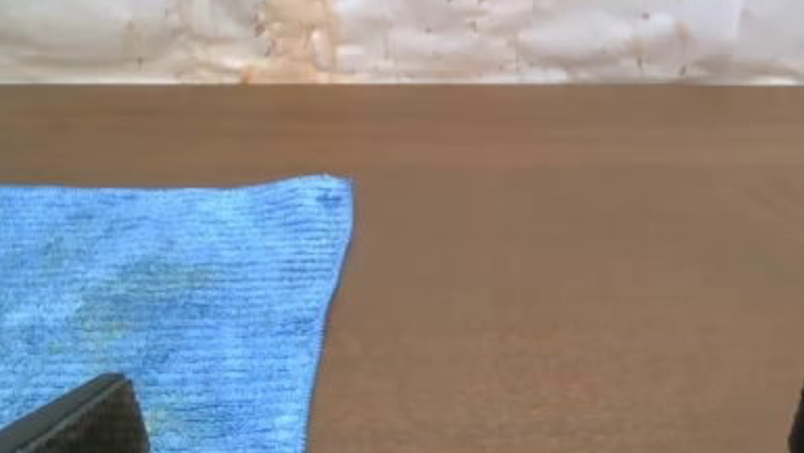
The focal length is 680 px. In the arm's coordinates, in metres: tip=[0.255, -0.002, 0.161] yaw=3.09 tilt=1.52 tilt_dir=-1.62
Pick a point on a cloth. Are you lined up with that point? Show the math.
Cloth: pixel (17, 289)
Spot straight below the gripper: below the picture
Offset right in the picture ≈ -0.248 m
Offset up in the picture ≈ 0.204 m
Picture right, in the arm's axes = (cos(yaw), sin(yaw)) = (cos(3.09), sin(3.09)) = (-0.999, 0.052)
Picture up, in the arm's axes = (-sin(yaw), cos(yaw)) = (-0.052, -0.999)
Move = offset right × picture right + offset up × picture up = -0.248 × (-0.999, 0.052) + 0.204 × (-0.052, -0.999) = (0.237, -0.217) m
Target = tip + move = (0.255, -0.002) + (0.237, -0.217) = (0.492, -0.219) m
Length of the move = √(0.237² + (-0.217)²) = 0.321 m
Lined up (within 0.02 m)? 0.321 ≥ 0.02, so no
